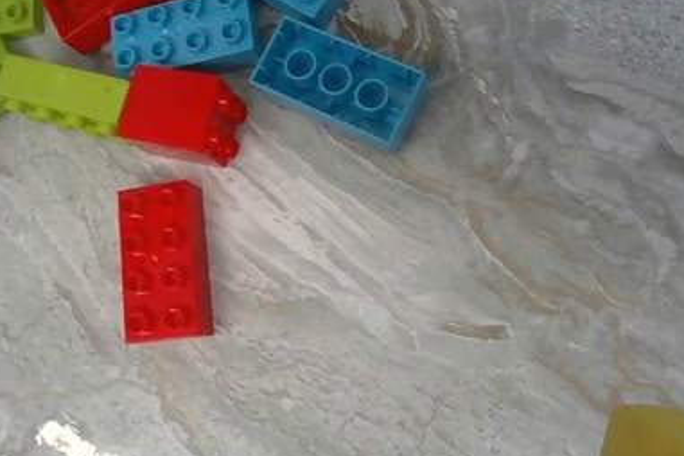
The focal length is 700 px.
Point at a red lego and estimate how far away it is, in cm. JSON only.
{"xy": [167, 297], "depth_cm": 28.1}
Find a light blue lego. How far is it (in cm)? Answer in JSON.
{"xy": [347, 85], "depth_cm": 27.5}
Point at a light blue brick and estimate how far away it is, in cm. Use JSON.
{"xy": [198, 31], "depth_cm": 29.7}
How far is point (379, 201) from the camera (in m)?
0.285
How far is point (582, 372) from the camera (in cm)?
25.4
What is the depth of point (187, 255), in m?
0.283
